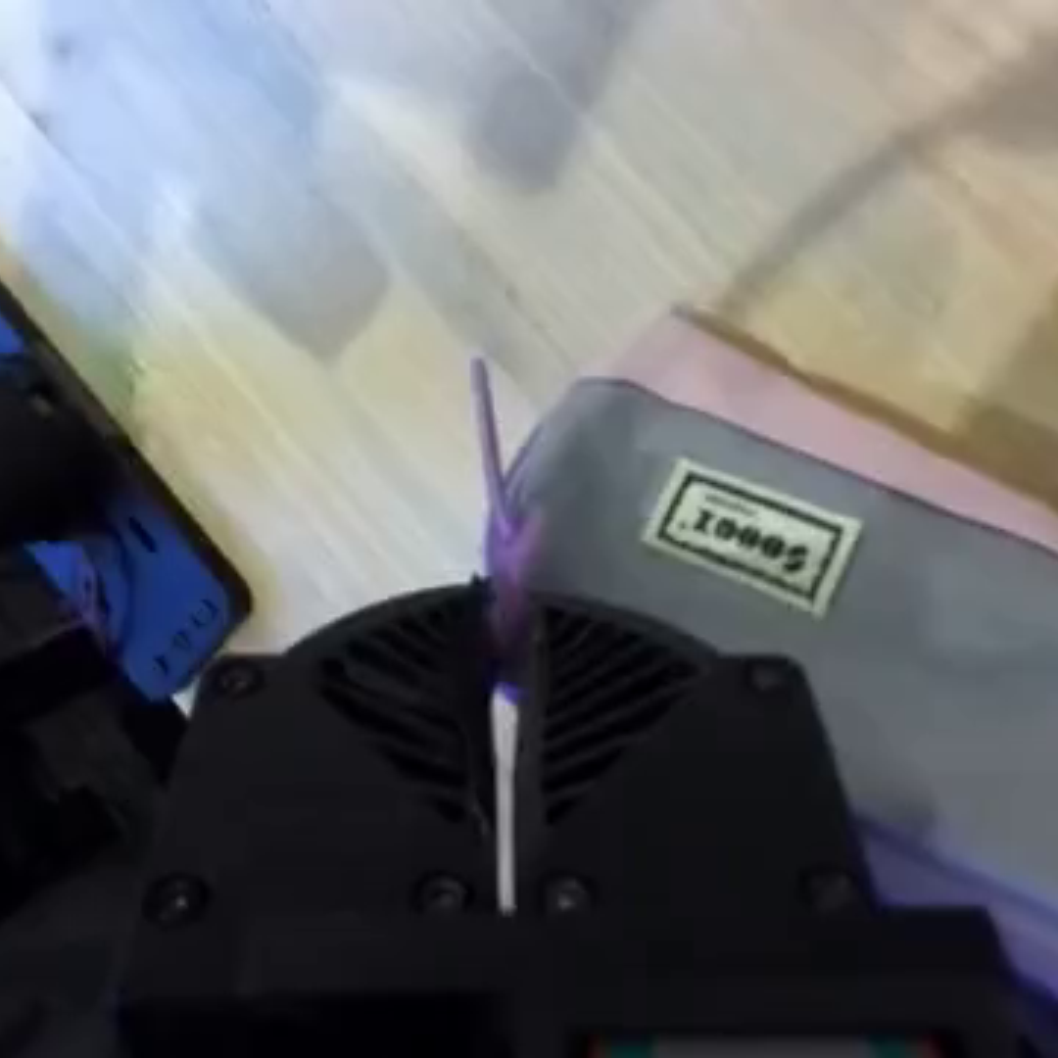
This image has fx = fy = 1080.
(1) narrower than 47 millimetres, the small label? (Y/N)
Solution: Y.
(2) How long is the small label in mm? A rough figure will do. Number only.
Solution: 40
